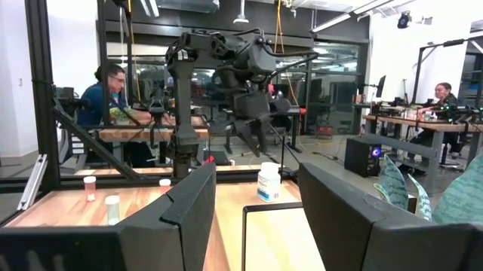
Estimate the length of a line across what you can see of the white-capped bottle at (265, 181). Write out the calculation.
Real size ≈ 5.1 cm
Endpoints: (258, 181), (280, 183)
Size in the image = √((280 − 258)² + (183 − 181)²) = 22 px
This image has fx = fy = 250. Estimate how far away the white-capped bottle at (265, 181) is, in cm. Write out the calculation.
Distance from the camera = focal length × real size / size in the image = 250 × 5.1 / 22 = 58.0 cm
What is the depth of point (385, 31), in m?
4.706
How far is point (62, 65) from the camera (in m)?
3.522
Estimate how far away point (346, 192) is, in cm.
7.6
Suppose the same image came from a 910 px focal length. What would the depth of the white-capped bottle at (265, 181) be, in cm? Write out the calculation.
Distance from the camera = focal length × real size / size in the image = 910 × 5.1 / 22 = 211.0 cm
